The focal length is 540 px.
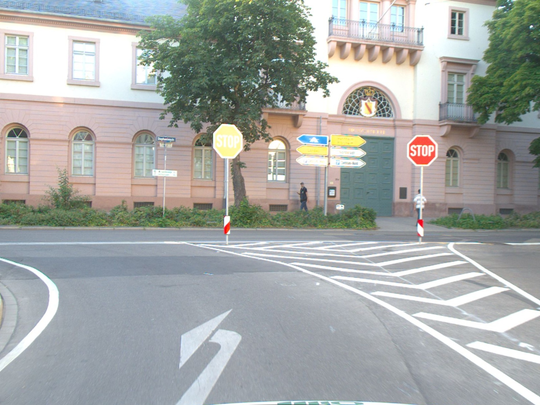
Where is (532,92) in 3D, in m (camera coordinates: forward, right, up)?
(25.00, 12.30, 4.90)

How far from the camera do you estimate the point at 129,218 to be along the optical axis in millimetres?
23404

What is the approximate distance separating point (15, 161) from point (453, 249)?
2219cm

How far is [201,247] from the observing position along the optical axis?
1422 cm

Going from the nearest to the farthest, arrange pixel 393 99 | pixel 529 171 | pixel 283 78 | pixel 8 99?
pixel 283 78 → pixel 8 99 → pixel 393 99 → pixel 529 171

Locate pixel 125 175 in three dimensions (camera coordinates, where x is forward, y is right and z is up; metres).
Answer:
(28.51, -7.48, 1.34)

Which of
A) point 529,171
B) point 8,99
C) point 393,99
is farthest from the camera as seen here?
point 529,171

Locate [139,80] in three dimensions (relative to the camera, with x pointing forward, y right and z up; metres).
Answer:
(28.82, -6.81, 6.09)

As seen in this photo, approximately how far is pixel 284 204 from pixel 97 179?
9.85 m

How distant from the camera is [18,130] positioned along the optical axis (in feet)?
104

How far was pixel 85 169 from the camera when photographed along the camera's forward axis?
93.4ft

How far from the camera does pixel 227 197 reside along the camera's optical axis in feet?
96.9

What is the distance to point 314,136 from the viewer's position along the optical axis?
983 inches

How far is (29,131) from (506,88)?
23834mm

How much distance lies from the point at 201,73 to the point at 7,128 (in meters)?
11.8

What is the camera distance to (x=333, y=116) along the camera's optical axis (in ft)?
101

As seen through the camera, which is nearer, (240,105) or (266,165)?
(240,105)

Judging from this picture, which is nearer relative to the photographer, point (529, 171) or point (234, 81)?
point (234, 81)

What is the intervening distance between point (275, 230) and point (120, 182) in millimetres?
11003

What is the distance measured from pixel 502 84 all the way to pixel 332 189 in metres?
10.3

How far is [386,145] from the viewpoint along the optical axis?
32.1m

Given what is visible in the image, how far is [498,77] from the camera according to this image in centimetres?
2761

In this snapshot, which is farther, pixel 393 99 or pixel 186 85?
pixel 393 99
